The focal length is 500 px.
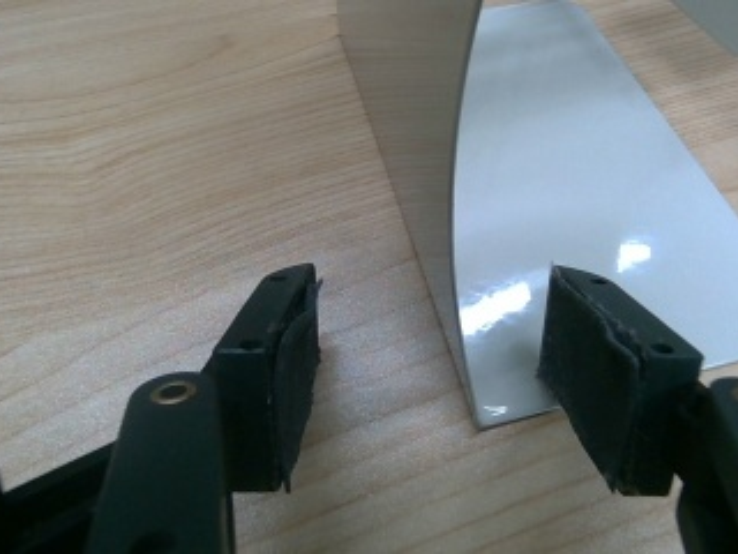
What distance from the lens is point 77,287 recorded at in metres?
0.12

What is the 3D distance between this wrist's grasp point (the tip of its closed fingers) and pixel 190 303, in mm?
54

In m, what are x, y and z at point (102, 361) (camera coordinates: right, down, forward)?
(-0.058, 0.018, 0.110)

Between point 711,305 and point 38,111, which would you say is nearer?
point 711,305

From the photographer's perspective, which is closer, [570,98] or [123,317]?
[123,317]

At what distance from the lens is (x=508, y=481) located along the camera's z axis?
97mm

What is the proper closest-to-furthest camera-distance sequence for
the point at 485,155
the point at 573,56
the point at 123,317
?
the point at 123,317 → the point at 485,155 → the point at 573,56

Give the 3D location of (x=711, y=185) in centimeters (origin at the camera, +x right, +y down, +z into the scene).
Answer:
(9.5, -2.5, 13.5)

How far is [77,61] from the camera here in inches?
6.38

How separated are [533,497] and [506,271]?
5.1 cm

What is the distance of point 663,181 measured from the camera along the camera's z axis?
0.14 meters

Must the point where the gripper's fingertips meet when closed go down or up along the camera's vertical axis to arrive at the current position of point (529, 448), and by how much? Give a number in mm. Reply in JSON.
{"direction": "down", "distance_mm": 27}

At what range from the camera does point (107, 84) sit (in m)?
0.16

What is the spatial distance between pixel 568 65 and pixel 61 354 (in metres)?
0.17

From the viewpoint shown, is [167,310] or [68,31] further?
[68,31]

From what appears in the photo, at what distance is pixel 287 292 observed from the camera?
0.276ft

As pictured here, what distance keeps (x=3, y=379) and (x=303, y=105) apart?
10.3cm

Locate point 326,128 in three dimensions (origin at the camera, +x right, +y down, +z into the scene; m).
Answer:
(-0.012, -0.043, 0.147)

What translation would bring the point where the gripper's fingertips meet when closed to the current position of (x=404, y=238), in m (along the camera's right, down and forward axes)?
(-0.004, -0.017, 0.013)

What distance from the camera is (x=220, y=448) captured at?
0.183 feet

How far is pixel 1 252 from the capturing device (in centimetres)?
12.4

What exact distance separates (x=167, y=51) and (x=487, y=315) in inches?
5.27

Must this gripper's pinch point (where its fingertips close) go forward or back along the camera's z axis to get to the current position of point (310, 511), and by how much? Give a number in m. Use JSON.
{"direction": "back", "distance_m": 0.019}

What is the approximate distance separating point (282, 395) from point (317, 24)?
14.4 centimetres

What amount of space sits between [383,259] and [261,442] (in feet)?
0.20

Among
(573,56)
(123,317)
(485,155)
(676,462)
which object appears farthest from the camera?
(573,56)

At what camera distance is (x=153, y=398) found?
6.4cm
